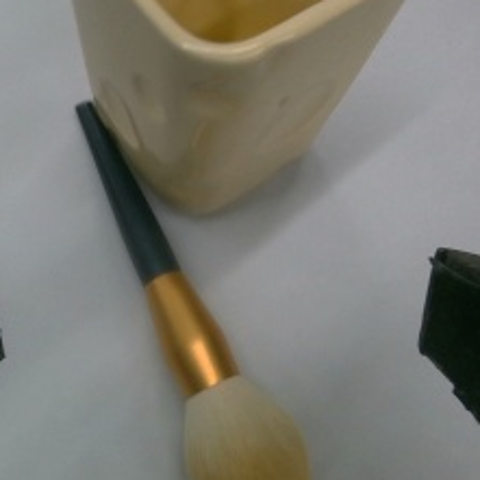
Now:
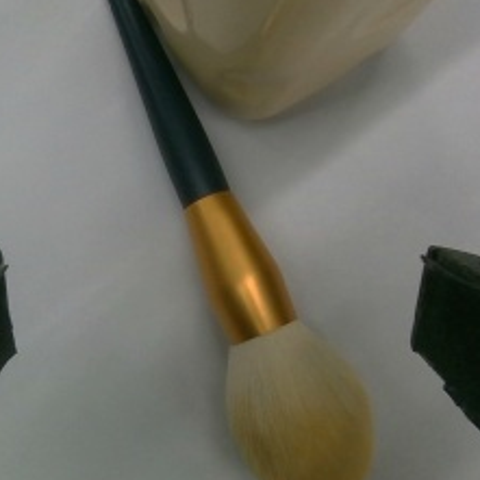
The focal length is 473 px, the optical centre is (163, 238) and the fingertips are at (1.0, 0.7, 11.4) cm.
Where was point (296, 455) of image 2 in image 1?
out of view
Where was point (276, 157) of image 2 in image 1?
[220, 243]
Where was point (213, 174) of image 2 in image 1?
[166, 257]
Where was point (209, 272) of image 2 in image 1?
[164, 337]
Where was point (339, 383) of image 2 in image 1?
[275, 425]
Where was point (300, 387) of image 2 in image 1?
[242, 429]
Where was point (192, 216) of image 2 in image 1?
[150, 292]
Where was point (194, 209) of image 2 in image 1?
[152, 286]
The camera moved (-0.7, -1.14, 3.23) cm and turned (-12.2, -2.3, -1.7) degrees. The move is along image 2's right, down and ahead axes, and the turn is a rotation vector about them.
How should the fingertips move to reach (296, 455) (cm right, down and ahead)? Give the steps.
In image 1: out of view, so can't triangulate
Estimated depth ≈ 12.2 cm
Right of the camera = (x − centre x) × depth / focal length = (296 − 163) × 12.2 / 473 = 3.4 cm
Down from the camera = (y − centre y) × depth / focal length = (455 − 238) × 12.2 / 473 = 5.6 cm
Offset = (right, down, depth) − fingertips = (3.4, 5.6, 12.2) − (1.0, 0.7, 11.4) = (2.4, 4.9, 0.8) cm
If I closed now, would that point be between the fingertips? no
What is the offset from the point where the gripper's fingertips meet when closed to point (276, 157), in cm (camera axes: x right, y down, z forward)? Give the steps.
In image 1: (220, 243)
Lens distortion: small
Corrected for the turn = (220, 243) rotated by (12.2, 2.3, 1.7) degrees = (242, 143)
Shift in x = 242 − 276 = -34 px
Pixels from centre = 242 − 163 = 79 px
Depth = (focal length × move right − pixels from centre × move ahead) / shift = (473 × (-0.7) − 79 × 3.23) / (-34) = (-331.1 − 255.17) / (-34) = -586.27 / (-34) = 17.2 cm
Right of the camera = (x − centre x) × depth / focal length = (276 − 163) × 17.2 / 473 = 4.1 cm
Down from the camera = (y − centre y) × depth / focal length = (157 − 238) × 17.2 / 473 = -2.9 cm
Offset = (right, down, depth) − fingertips = (4.1, -2.9, 17.2) − (1.0, 0.7, 11.4) = (3.1, -3.6, 5.8) cm
If I closed now, would that point be between the fingertips? no
